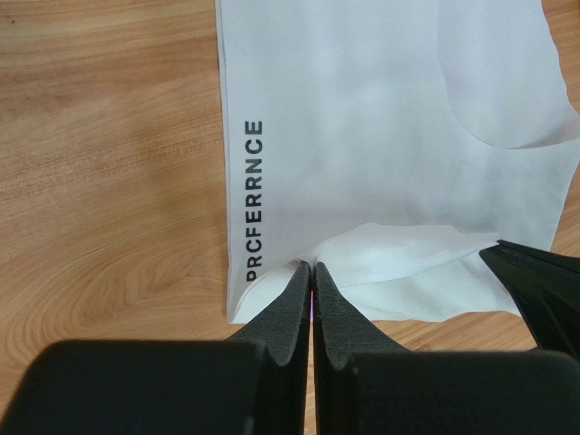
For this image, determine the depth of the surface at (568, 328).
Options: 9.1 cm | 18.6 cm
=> 18.6 cm
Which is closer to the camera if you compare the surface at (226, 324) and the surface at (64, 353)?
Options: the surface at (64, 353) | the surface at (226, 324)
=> the surface at (64, 353)
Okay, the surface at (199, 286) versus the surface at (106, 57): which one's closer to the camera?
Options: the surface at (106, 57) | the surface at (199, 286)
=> the surface at (106, 57)
